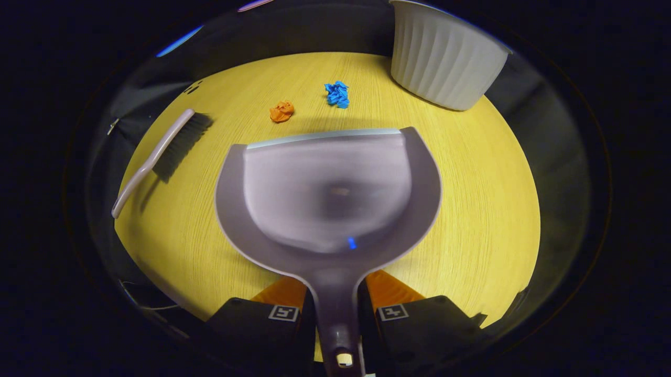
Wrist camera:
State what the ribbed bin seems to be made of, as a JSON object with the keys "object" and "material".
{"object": "ribbed bin", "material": "plastic"}
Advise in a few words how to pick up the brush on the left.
Grip its handle, not the bristles.
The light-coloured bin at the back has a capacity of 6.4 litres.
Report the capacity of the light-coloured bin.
The bin's capacity is 6.4 litres.
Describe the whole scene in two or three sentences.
A gripper holds a greyish-purple dustpan by its handle over a round, yellowish wood-grain table. Beyond the dustpan lie an orange and a blue crumpled scrap, with a dark-bristled brush to the left and a pale ribbed bin at the upper right. The area around the table is dark.
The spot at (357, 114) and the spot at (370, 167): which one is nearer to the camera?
The spot at (370, 167) is nearer.
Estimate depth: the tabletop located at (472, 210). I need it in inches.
I'd estimate 6.2 inches.
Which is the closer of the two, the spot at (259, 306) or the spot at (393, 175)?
I'd say the spot at (259, 306).
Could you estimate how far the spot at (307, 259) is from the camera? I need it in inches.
5.3 inches.
